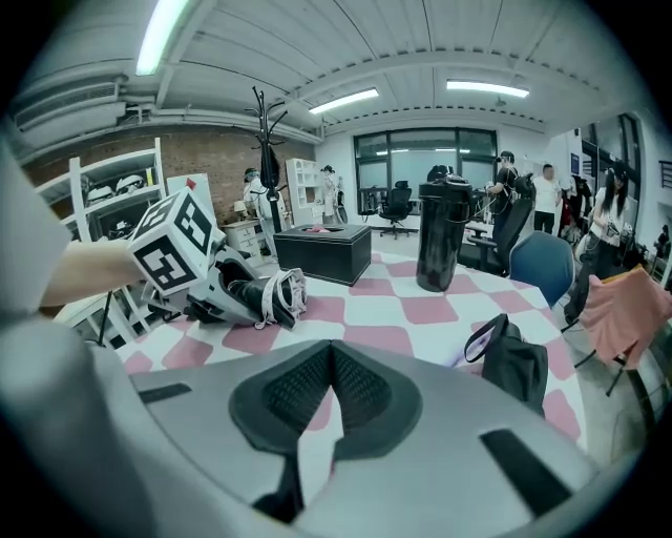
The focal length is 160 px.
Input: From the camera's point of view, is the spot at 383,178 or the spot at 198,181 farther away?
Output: spot at 383,178
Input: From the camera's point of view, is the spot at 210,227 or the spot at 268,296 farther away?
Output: spot at 268,296
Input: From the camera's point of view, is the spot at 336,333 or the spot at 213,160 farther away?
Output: spot at 213,160
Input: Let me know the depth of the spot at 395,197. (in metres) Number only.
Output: 3.15
